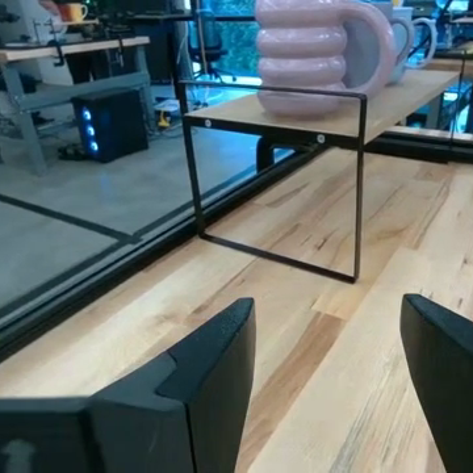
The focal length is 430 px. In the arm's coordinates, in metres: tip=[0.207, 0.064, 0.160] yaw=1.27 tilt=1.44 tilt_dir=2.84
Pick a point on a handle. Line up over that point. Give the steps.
Handle: at (380, 78)
Going straight down, the gripper lands: below the image
Error right in the image ≈ 0.072 m
Error up in the image ≈ 0.320 m
Image right, in the arm's axes = (cos(yaw), sin(yaw)) = (cos(1.27), sin(1.27)) = (0.296, 0.955)
Image up, in the arm's axes = (-sin(yaw), cos(yaw)) = (-0.955, 0.296)
Move = error right × image right + error up × image up = 0.072 × (0.296, 0.955) + 0.320 × (-0.955, 0.296) = (-0.284, 0.163) m
Goal = tip + move = (0.207, 0.064) + (-0.284, 0.163) = (-0.077, 0.227) m
Distance to move = √((-0.284)² + 0.163²) = 0.327 m
Lined up to begin with (within 0.02 m)? 0.327 ≥ 0.02, so no
